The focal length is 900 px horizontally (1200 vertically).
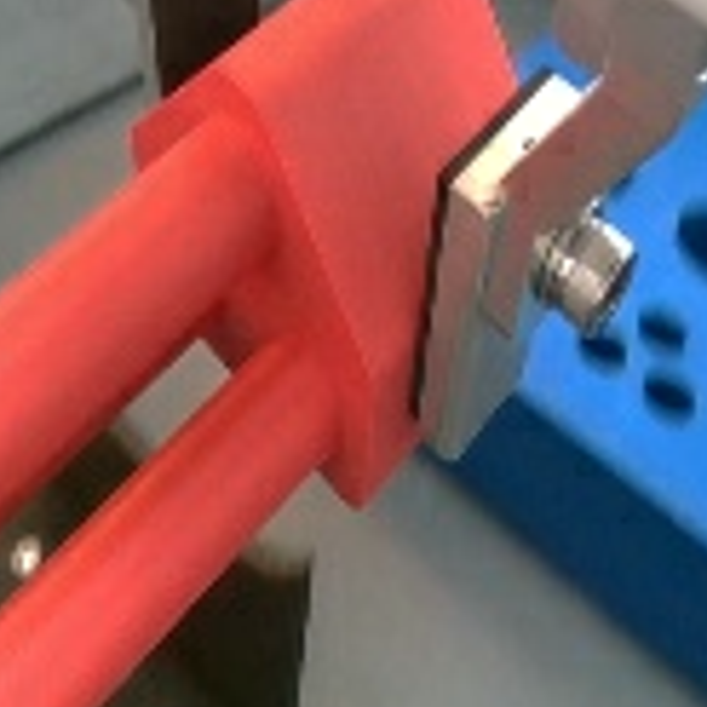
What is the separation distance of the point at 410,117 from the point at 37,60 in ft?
1.24

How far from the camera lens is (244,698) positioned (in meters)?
0.28

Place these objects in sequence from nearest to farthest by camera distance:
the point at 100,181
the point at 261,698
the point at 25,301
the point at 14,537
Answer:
the point at 25,301 → the point at 261,698 → the point at 14,537 → the point at 100,181

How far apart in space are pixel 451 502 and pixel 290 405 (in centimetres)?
22.8

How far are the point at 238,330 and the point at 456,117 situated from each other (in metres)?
0.04

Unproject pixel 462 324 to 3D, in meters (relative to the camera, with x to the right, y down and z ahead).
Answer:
(0.014, -0.003, 0.120)

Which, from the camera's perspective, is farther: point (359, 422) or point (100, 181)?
point (100, 181)

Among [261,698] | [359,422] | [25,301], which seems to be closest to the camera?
[25,301]

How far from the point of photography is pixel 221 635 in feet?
0.88

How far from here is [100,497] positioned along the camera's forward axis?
298 mm

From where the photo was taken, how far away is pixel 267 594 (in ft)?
0.80

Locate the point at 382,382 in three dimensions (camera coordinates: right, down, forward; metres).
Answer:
(0.004, 0.003, 0.128)

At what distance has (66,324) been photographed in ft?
0.37

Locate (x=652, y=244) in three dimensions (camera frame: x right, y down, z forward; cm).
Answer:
(12.1, -3.3, 37.7)

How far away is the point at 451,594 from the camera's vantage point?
0.33m

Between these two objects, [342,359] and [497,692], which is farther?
[497,692]

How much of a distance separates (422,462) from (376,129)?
24.2cm

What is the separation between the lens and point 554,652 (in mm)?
319

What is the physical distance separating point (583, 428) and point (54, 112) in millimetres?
296

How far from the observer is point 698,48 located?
9.7cm

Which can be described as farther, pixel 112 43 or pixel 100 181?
pixel 112 43

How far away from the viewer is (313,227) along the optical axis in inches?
4.78

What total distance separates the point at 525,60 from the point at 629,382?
17.3cm
